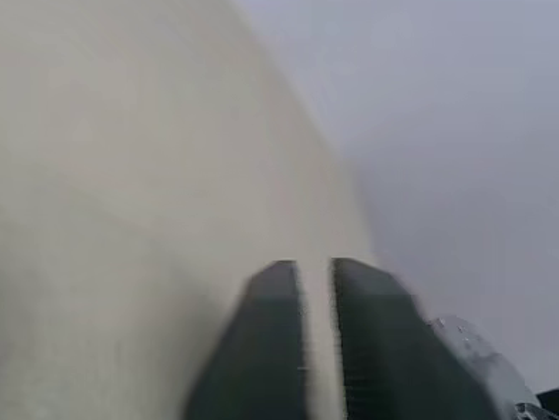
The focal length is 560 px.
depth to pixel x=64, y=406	5.4 in
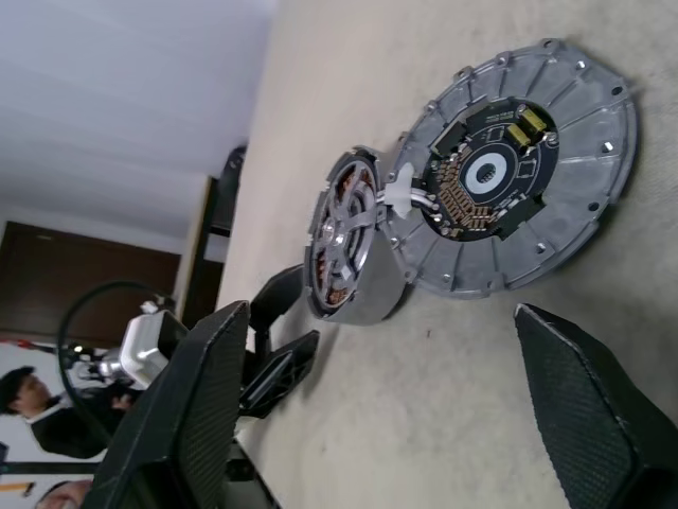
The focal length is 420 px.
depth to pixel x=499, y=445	5.2 in
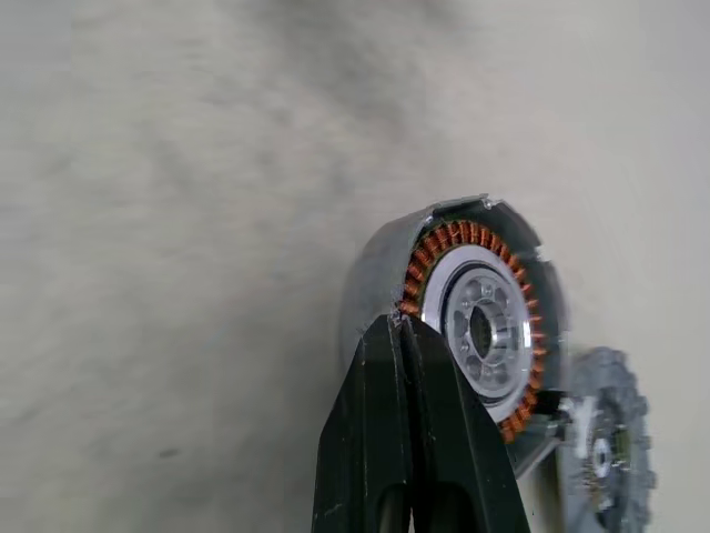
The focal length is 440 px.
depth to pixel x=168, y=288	4.8 in
